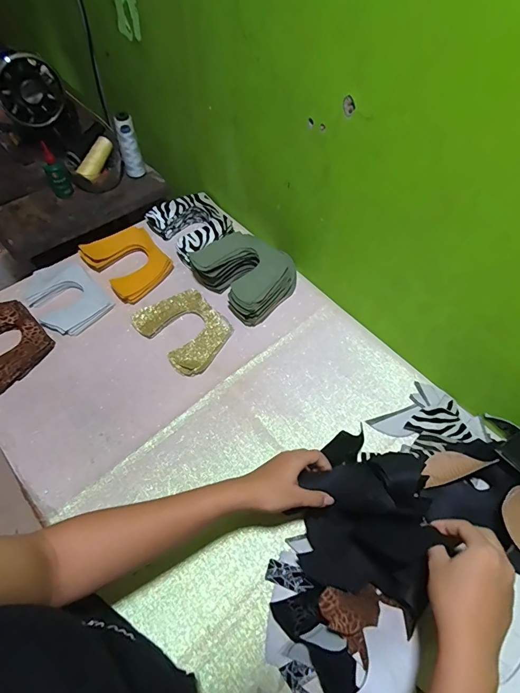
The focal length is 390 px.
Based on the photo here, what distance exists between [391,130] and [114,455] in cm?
59.7

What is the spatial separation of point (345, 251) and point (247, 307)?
0.637 feet

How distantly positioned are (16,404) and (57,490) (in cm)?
17.6

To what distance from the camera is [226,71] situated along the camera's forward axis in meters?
0.70

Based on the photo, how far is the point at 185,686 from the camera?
0.39 m

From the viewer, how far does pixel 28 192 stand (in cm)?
90.7

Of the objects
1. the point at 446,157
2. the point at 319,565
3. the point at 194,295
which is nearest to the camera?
the point at 446,157

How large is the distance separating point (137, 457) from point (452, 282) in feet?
1.71

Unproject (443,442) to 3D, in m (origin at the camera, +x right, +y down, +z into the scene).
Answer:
(0.280, 0.148, 0.592)

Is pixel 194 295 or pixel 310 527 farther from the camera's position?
pixel 194 295

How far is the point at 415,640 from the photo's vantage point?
0.41 meters

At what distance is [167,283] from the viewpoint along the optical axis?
0.78 meters

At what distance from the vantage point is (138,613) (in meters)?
0.48

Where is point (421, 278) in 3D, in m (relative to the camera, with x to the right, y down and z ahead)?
(0.236, -0.100, 0.566)

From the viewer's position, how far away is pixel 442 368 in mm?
615

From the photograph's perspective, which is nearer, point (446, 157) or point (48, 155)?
point (446, 157)

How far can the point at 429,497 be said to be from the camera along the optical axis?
52.6 cm

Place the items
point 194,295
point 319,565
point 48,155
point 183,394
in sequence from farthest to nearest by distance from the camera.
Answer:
point 48,155
point 194,295
point 183,394
point 319,565

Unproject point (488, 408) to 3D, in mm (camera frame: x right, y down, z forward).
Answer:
(353, 95, 597)

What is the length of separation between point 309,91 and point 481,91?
238 millimetres

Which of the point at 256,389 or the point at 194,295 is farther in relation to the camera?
the point at 194,295

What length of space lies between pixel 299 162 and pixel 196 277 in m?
0.29

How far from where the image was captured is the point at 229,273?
2.464 feet
